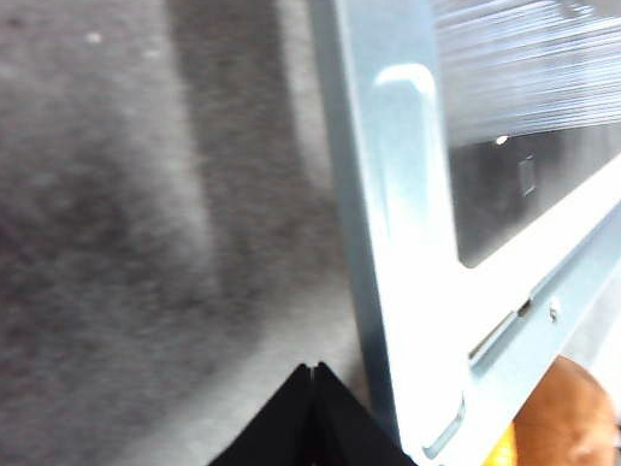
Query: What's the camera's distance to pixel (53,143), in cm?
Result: approximately 9.9 centimeters
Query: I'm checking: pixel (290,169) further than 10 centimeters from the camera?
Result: yes
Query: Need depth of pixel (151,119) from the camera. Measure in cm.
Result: approximately 11.4 centimeters
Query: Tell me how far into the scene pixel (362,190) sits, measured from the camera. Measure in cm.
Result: approximately 11.8 centimeters
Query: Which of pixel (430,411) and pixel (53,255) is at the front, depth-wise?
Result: pixel (53,255)
